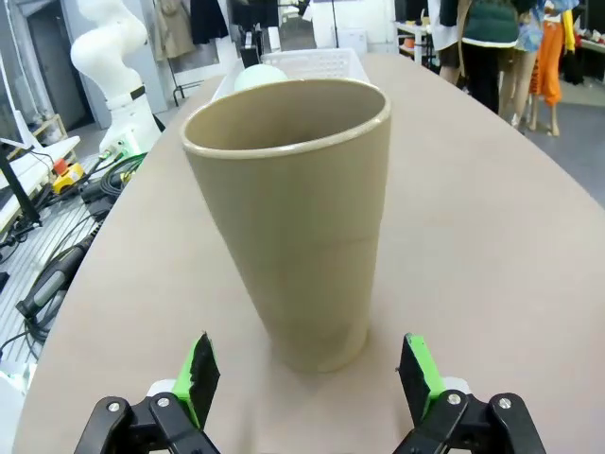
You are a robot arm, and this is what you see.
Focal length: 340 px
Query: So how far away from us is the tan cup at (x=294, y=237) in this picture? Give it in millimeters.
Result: ~126 millimeters
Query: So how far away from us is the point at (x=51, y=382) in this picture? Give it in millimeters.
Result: ~214 millimeters
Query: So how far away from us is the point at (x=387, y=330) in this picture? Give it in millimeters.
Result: ~228 millimeters
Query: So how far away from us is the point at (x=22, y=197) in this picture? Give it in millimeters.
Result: ~507 millimeters
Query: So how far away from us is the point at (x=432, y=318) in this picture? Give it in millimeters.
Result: ~229 millimeters
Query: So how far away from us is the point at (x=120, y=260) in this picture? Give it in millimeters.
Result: ~323 millimeters
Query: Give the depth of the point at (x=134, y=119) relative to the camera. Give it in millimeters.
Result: ~784 millimeters
